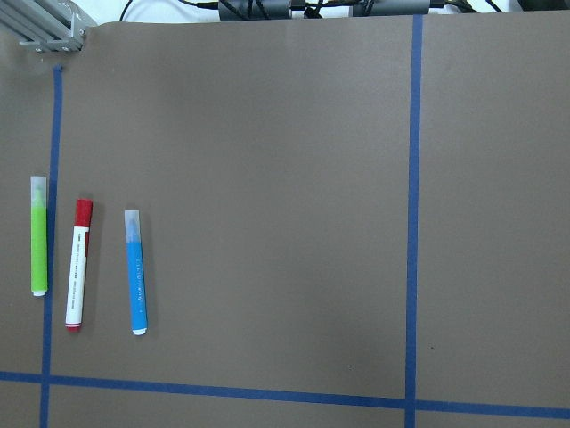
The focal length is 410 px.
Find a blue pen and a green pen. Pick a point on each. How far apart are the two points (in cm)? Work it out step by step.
Blue pen: at (131, 216), depth: about 44.7 cm
Green pen: at (38, 182), depth: about 46.3 cm
Difference across the image: about 11.7 cm
Depth difference = 46.3 - 44.7 = 1.6 cm
Straight-line distance = sqrt(difference across the image^2 + depth difference^2) = sqrt(11.7^2 + 1.6^2) = 11.8 cm
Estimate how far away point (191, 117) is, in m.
0.455
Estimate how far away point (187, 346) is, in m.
0.441
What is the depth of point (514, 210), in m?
0.411
